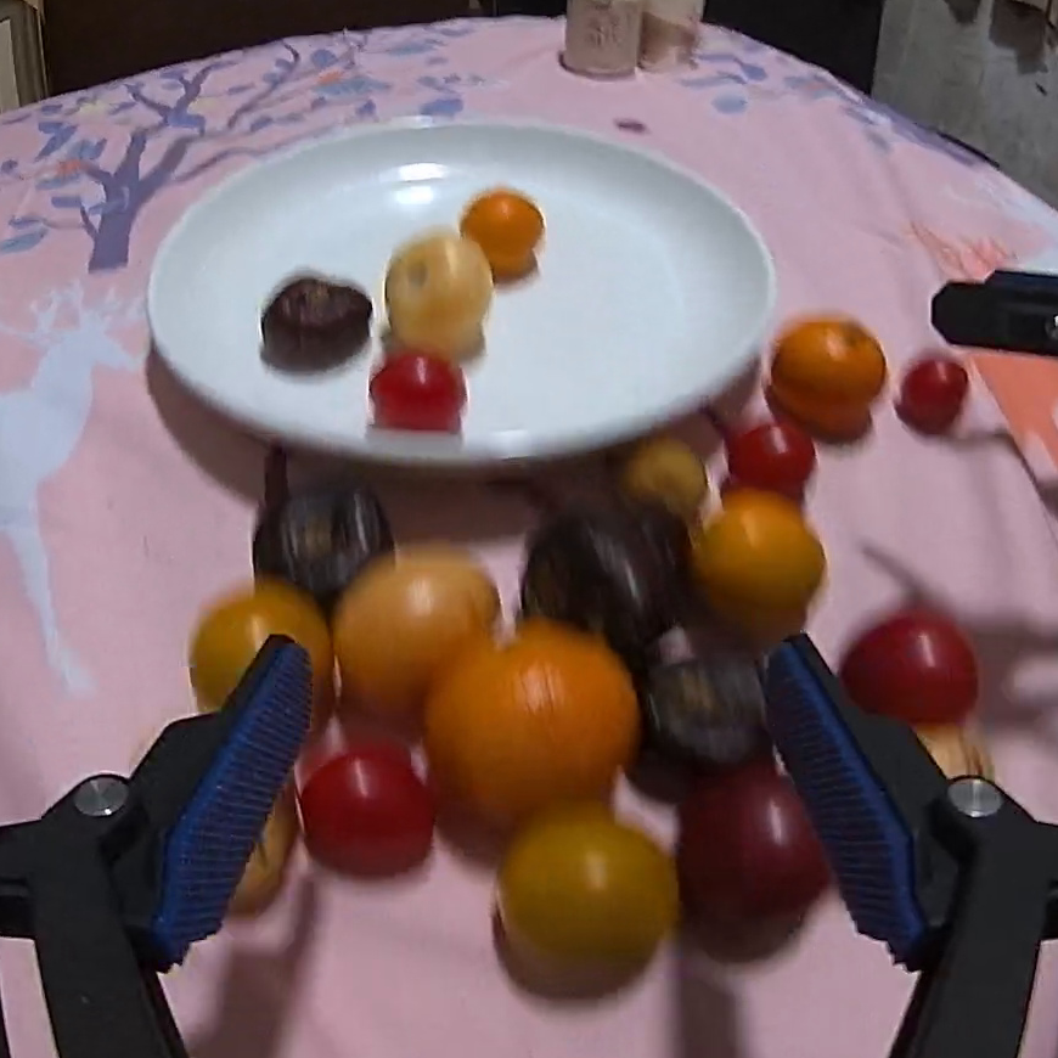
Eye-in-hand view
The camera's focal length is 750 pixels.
[request] Need the farther of the large orange and the white plate from the camera.
A) the large orange
B) the white plate
[reply] B)
[request] How much jaw opening does the large orange require?
A) 0.032 m
B) 0.047 m
C) 0.015 m
D) 0.022 m
[reply] B)
